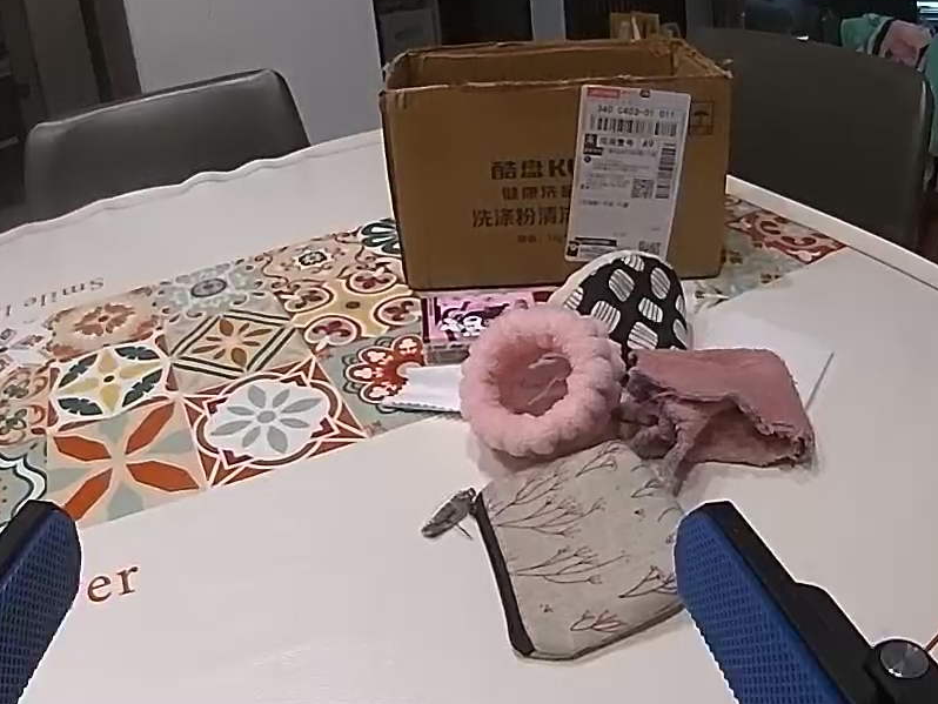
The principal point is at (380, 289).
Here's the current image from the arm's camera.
Provide the 3D position vector of the fluffy pink cuff in the camera's frame, axes x forward, y right, z down, in cm. Answer: (34.5, 7.9, 4.3)
Report the vector from the camera to the grey floral pouch as three numbers in cm, with axes x forward, y right, z down. Answer: (28.4, 8.4, 9.7)
